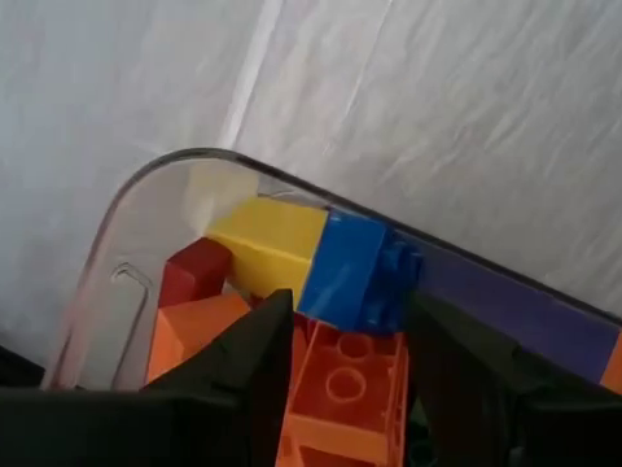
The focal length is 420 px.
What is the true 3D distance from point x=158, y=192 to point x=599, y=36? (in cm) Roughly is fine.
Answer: It comes to 22 centimeters.
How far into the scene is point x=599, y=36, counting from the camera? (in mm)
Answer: I'd say 188 millimeters.
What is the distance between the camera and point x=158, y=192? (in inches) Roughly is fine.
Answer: The camera is 9 inches from point x=158, y=192.
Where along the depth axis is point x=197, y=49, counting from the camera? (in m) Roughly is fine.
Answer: It's 0.21 meters away.
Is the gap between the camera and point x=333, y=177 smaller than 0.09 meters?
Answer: No
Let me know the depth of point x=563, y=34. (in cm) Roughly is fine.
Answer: Point x=563, y=34 sits about 19 centimeters away.
